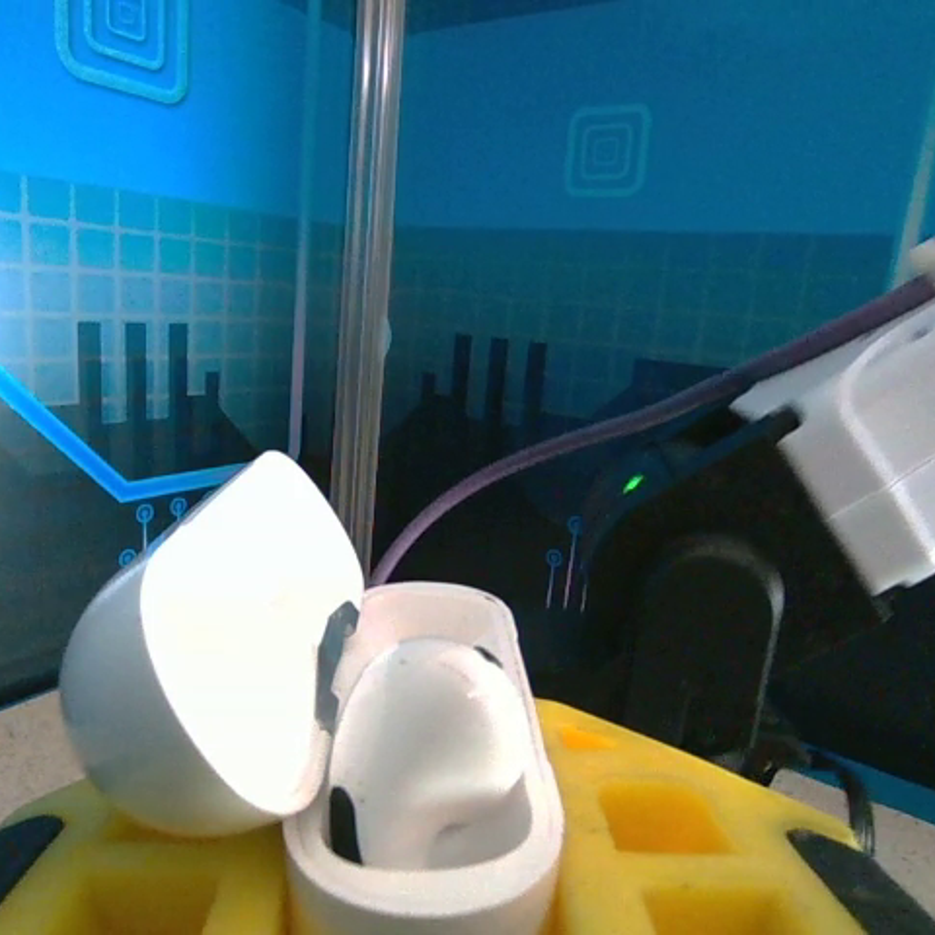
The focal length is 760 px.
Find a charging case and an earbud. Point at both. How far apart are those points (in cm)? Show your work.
Charging case: pixel (219, 661), depth ≈ 6.2 cm
Earbud: pixel (435, 739), depth ≈ 6.7 cm
Gap in the image plane ≈ 2.0 cm
Depth gap = 6.7 − 6.2 = 0.5 cm
Total distance = √(gap in the image plane² + depth gap²) = √(2.0² + 0.5²) = 2.1 cm
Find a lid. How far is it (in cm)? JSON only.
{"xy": [252, 585], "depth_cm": 7.2}
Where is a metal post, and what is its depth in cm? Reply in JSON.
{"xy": [361, 310], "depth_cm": 82.7}
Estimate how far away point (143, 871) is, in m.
0.062
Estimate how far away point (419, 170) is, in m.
0.790
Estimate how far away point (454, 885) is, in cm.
5.5
